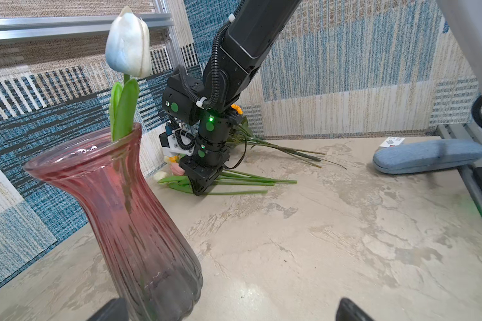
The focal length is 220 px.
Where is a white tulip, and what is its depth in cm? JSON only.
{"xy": [126, 52], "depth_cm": 15.1}
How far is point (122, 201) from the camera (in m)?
0.202
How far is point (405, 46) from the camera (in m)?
0.475
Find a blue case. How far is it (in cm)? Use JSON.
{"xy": [438, 154], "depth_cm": 37.3}
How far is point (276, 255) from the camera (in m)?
0.318
